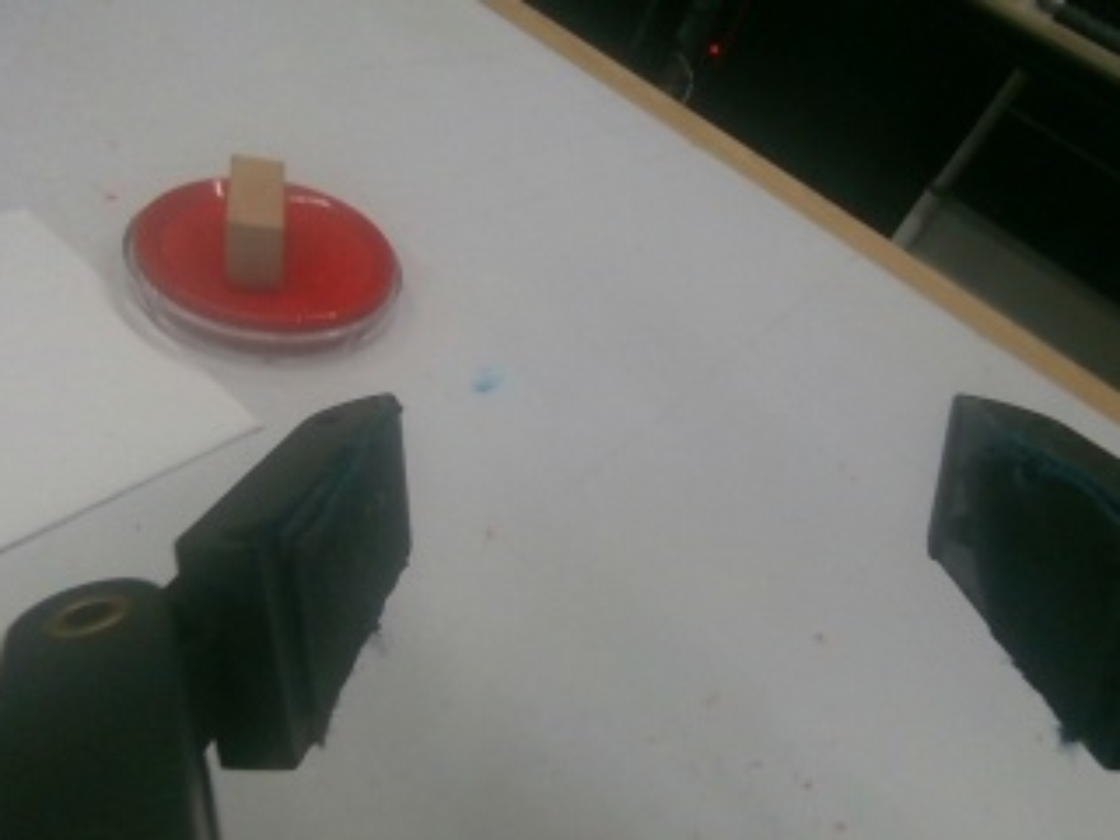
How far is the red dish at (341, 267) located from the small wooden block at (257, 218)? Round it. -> around 4 cm
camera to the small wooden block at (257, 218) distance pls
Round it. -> around 21 cm
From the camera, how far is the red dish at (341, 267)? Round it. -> around 24 cm
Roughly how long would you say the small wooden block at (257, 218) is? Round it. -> around 4 cm
